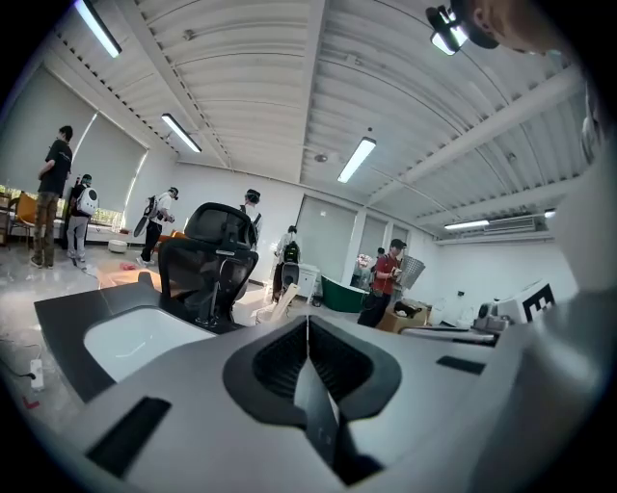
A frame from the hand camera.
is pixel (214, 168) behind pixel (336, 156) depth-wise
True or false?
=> True
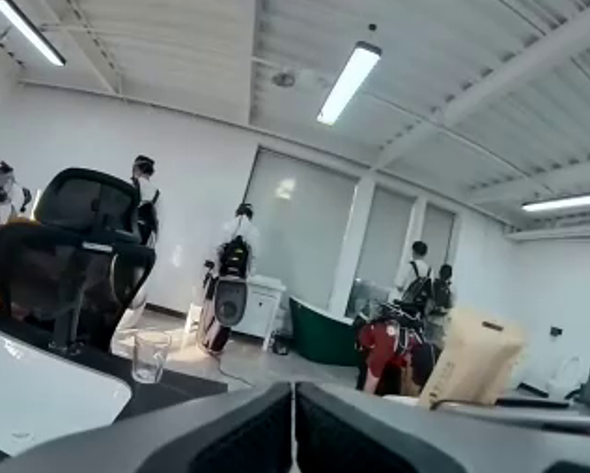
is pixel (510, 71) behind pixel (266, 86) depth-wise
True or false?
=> False
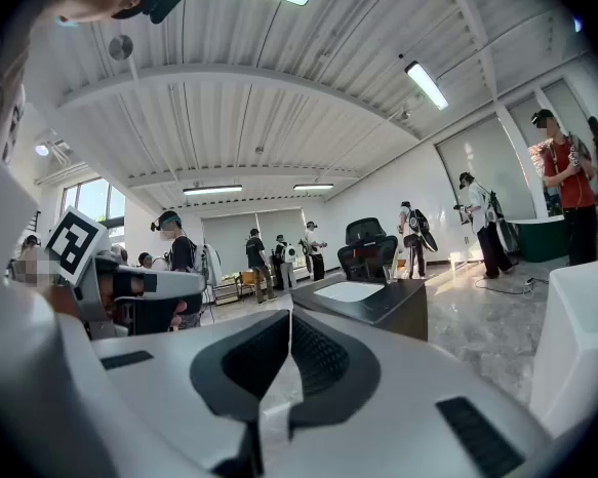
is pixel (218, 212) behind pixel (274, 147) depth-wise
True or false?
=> True
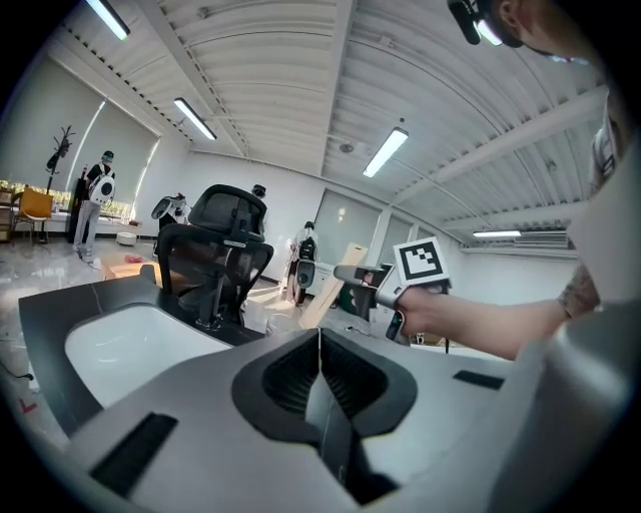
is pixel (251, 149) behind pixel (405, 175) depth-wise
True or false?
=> True
